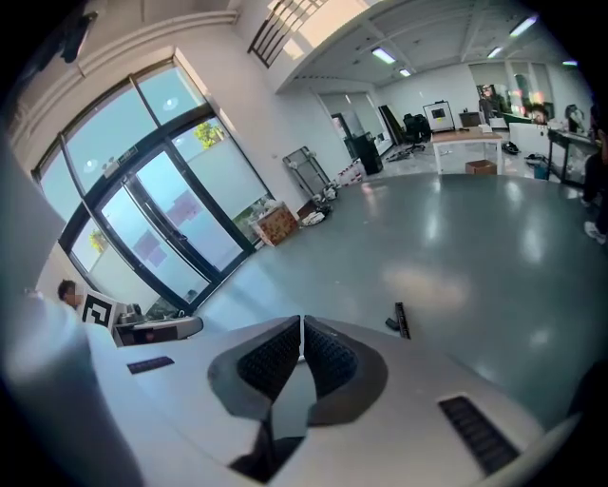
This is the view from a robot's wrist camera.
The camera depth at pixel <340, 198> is 8.1 feet.
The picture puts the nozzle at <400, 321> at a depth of 2.1 feet.
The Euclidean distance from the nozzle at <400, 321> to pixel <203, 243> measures 8.7 feet.
